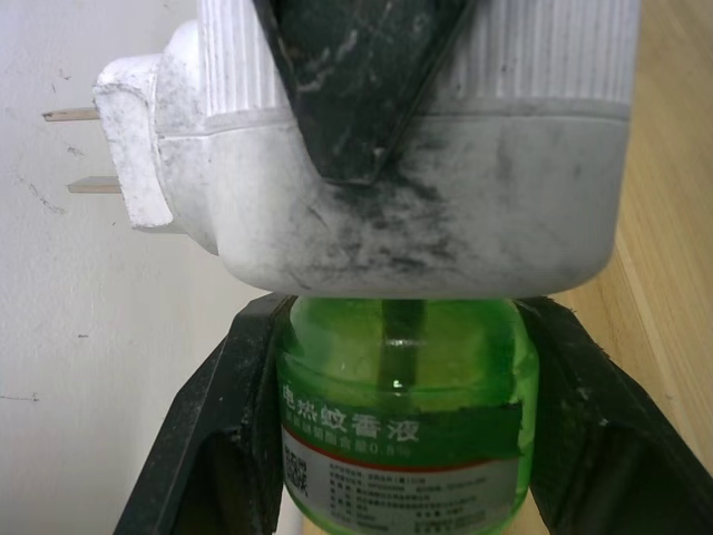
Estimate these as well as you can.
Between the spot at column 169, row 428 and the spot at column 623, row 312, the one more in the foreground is the spot at column 169, row 428.
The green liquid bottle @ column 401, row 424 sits 5.6 centimeters from the camera.
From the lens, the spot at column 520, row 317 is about 7.6 centimeters away.
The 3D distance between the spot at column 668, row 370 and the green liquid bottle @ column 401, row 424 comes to 20.4 centimeters.
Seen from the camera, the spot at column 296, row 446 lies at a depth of 6.5 centimeters.
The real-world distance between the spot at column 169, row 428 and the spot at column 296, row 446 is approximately 1.8 centimeters.
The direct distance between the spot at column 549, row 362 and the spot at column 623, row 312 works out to 18.7 centimeters.
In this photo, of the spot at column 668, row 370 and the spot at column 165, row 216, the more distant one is the spot at column 668, row 370.
